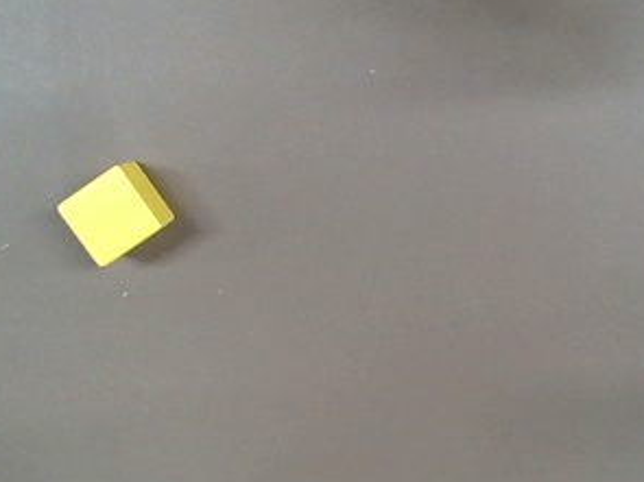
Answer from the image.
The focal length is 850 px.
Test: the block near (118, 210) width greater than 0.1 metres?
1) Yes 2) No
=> 2) No
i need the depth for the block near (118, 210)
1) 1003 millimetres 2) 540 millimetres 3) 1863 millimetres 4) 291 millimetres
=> 2) 540 millimetres
